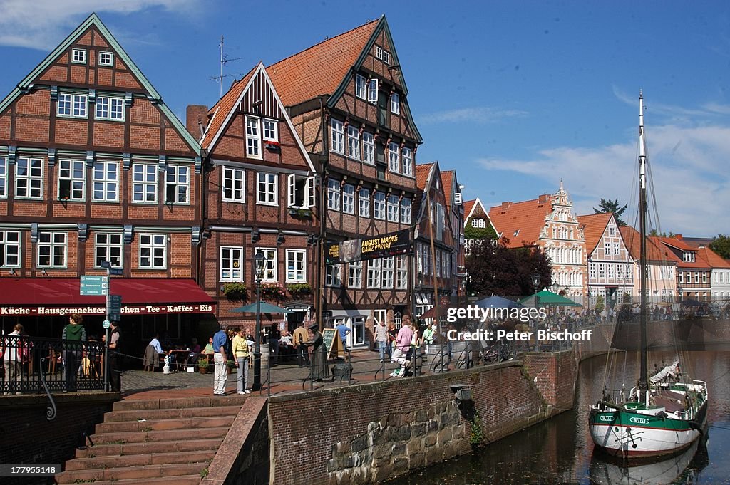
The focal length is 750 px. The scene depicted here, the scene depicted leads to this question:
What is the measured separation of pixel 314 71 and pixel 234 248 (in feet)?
37.0

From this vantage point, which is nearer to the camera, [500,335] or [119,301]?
[119,301]

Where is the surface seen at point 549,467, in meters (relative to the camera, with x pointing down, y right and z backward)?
(6.16, 5.04, -20.42)

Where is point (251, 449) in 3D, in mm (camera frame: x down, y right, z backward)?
(4032, -2210, -14523)

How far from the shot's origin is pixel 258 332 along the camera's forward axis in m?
17.8

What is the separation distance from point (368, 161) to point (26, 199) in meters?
15.0

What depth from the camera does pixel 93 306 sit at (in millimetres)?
22625

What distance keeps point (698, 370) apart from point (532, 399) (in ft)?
69.0

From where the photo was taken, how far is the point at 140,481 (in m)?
13.3

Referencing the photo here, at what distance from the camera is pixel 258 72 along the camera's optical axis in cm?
2894

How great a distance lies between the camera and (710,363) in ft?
155

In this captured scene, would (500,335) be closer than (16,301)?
No

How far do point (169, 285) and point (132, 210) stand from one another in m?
2.94

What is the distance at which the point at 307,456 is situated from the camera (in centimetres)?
1623

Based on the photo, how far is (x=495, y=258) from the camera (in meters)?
60.1

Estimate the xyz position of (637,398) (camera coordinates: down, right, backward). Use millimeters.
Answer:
(5249, 9168, -25125)

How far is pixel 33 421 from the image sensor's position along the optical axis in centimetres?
1333

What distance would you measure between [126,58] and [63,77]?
221 centimetres

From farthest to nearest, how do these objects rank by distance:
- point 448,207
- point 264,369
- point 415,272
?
point 448,207, point 415,272, point 264,369

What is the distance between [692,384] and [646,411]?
7205 millimetres

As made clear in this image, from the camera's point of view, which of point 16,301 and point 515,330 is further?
point 515,330

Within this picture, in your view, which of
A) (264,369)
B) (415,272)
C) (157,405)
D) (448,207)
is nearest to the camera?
(157,405)

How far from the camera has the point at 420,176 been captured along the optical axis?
43.3 meters
